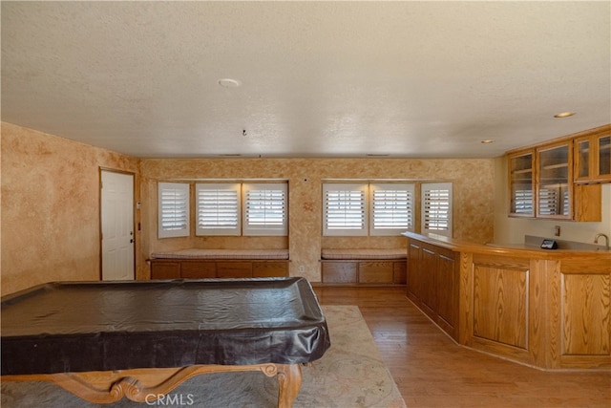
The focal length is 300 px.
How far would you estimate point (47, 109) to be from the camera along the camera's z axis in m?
2.59

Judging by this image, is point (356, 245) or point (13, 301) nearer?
point (13, 301)

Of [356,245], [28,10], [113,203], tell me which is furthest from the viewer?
[356,245]

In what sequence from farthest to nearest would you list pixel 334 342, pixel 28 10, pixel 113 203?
1. pixel 113 203
2. pixel 334 342
3. pixel 28 10

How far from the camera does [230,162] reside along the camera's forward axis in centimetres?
565

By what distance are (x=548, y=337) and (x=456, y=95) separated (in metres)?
2.47

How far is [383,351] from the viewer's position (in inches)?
125

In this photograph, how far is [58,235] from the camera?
3.67m

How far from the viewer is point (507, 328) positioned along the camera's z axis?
9.89 feet

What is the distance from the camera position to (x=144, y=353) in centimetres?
178

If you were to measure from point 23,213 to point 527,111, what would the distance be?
5.13m

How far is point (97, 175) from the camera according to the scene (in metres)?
4.41

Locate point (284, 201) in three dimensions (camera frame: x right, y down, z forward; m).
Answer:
(-0.43, -0.06, 6.14)

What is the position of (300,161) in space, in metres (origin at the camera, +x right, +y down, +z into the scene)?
(-0.10, -0.80, 5.66)

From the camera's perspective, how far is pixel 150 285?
284 centimetres

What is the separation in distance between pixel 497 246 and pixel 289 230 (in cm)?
345

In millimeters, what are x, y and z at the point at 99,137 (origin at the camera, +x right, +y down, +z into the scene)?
(-2586, -840, 3727)

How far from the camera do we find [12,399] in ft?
7.68

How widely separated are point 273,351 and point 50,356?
128cm

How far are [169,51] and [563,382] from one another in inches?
157

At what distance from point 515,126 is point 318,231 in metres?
3.52

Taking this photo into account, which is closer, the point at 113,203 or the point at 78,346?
the point at 78,346

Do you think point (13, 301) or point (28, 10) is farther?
point (13, 301)
